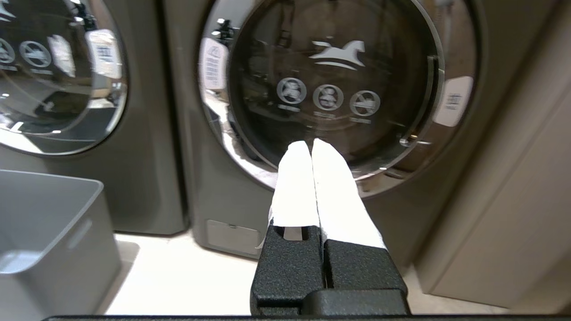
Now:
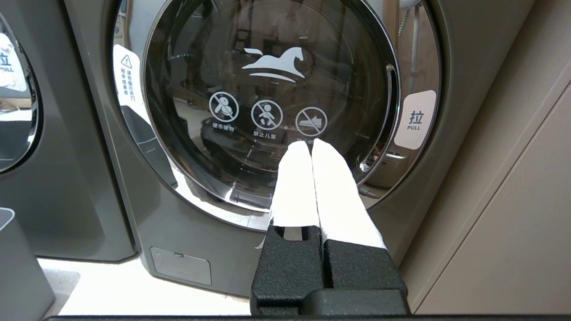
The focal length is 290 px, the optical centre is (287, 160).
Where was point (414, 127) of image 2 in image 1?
[451, 107]
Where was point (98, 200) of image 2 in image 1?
[162, 178]
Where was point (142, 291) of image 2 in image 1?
[195, 261]
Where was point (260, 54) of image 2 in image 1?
[326, 46]
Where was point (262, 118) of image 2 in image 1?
[323, 100]
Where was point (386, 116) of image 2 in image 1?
[426, 100]
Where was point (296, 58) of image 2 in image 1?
[357, 49]
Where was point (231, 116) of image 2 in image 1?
[298, 98]
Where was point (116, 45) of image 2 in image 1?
[206, 39]
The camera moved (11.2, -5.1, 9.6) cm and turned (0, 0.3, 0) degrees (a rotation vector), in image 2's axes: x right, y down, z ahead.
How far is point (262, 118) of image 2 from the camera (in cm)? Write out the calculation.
In image 1: (323, 100)
Lens distortion: small
Without the rotation = (323, 100) rotated by (0, -0.3, 0) degrees = (321, 100)
Disparity in x = 321 − 262 = 59 px
Pixels from centre = 321 − 287 = 34 px
Depth = (focal length × move right − pixels from centre × move ahead) / disparity = (290 × 11.2 − 34 × 9.6) / 59 = (3248 − 326.4) / 59 = 2921.6 / 59 = 49.5 cm
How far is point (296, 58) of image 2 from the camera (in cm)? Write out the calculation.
In image 1: (357, 49)
Lens distortion: small
Without the rotation = (357, 49) rotated by (0, -0.3, 0) degrees = (355, 49)
Disparity in x = 355 − 296 = 59 px
Pixels from centre = 355 − 287 = 68 px
Depth = (focal length × move right − pixels from centre × move ahead) / disparity = (290 × 11.2 − 68 × 9.6) / 59 = (3248 − 652.8) / 59 = 2595.2 / 59 = 44.0 cm
